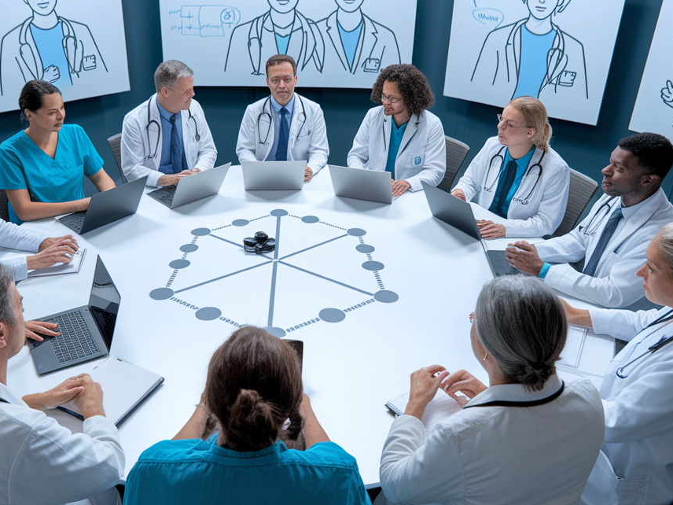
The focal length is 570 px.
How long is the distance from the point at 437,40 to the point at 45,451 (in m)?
4.68

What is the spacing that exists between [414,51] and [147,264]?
3602mm

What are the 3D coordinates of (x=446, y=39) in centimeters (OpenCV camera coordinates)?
(94, -184, 500)

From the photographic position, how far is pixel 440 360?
1976 millimetres

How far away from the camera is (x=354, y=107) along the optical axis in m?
5.30

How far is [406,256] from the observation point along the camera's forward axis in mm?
2633

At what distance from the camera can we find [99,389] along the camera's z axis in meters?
1.66

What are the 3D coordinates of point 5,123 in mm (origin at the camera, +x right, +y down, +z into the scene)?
(-2715, -1063, 4391)

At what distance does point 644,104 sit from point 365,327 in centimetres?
330

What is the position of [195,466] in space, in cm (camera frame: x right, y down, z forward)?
(-29, 44, 117)

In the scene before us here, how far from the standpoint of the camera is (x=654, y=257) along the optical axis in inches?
70.8

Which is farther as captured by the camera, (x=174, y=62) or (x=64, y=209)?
(x=174, y=62)

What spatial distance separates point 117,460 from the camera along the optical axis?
4.73 feet

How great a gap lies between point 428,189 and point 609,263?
867 millimetres

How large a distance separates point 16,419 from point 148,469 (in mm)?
356

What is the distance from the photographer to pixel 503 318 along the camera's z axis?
140 centimetres

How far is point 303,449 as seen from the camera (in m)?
1.48

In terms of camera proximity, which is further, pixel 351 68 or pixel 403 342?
pixel 351 68

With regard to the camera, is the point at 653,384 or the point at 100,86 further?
the point at 100,86

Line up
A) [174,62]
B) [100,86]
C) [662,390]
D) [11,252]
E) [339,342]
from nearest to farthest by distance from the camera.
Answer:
[662,390]
[339,342]
[11,252]
[174,62]
[100,86]

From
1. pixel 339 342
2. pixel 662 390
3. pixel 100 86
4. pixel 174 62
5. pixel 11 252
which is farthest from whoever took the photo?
pixel 100 86

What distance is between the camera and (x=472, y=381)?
69.3 inches

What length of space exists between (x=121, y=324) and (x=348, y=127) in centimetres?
376
